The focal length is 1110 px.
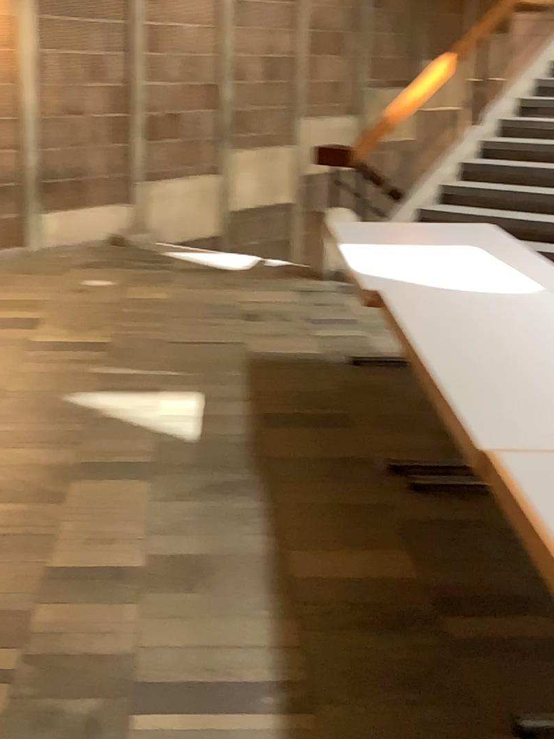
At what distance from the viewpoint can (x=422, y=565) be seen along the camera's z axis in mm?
3523

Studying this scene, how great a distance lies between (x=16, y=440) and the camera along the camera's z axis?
4466 millimetres

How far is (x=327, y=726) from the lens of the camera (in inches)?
106

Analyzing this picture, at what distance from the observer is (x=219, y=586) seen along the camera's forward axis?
3.35 metres

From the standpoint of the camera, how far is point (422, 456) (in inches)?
174

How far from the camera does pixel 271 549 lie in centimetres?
360

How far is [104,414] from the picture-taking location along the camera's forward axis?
4.81 meters

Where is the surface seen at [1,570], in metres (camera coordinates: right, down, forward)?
(-0.84, 0.61, 3.38)

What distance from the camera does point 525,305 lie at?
3804 millimetres

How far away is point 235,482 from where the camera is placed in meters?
4.14
